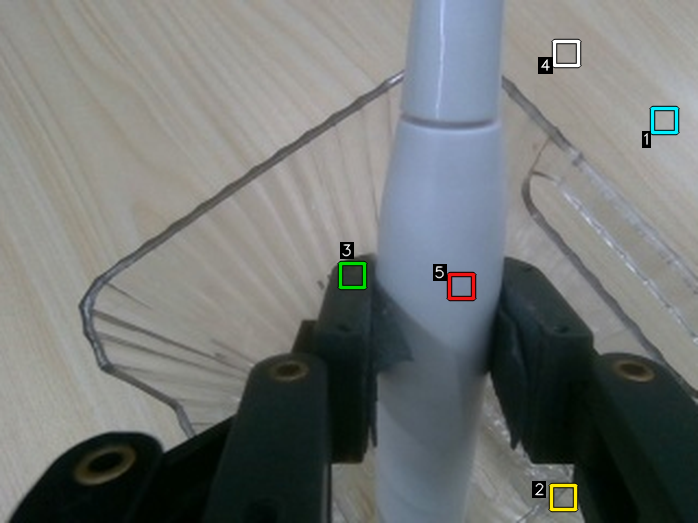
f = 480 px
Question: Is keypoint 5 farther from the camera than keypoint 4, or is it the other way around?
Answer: Keypoint 4

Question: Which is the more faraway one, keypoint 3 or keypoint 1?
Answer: Keypoint 1

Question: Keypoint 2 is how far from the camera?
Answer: 16.5 centimeters

